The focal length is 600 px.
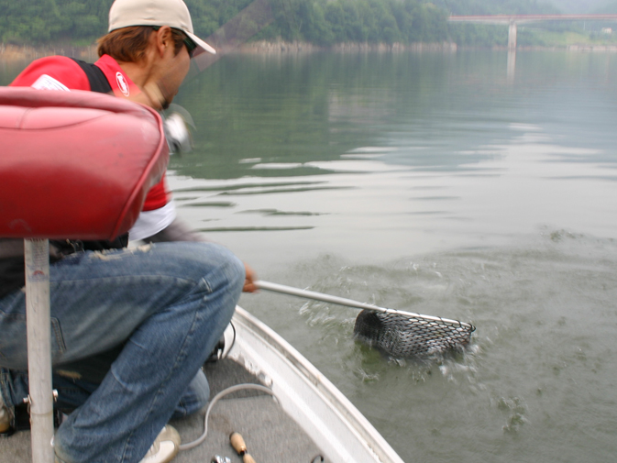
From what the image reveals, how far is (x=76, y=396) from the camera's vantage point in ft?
7.95

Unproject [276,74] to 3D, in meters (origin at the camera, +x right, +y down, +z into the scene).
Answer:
(-2.17, -10.55, 39.95)

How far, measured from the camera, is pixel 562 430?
4.09 metres

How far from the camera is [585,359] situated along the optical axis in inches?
192

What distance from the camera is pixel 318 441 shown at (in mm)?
2645

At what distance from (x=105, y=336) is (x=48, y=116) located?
3.08ft

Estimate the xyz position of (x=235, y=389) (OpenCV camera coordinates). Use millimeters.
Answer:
(-368, 785, 2992)

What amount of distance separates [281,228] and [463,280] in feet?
8.37

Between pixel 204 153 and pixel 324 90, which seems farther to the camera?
pixel 324 90

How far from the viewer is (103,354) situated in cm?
219

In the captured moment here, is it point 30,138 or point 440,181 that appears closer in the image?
point 30,138

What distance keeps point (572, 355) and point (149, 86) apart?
159 inches

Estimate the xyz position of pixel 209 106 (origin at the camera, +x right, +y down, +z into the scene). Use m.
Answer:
(-3.62, -4.56, 21.57)

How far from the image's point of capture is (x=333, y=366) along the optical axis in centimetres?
475

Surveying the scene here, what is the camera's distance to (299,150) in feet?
43.8

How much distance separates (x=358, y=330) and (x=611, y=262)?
11.3 ft

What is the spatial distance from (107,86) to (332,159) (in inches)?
411

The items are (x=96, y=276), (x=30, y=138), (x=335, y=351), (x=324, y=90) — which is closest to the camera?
(x=30, y=138)

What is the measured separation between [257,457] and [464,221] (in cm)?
633

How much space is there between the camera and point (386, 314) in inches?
181

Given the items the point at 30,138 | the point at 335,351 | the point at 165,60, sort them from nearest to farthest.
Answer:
1. the point at 30,138
2. the point at 165,60
3. the point at 335,351

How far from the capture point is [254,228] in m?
7.88

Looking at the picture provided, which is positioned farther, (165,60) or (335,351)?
(335,351)
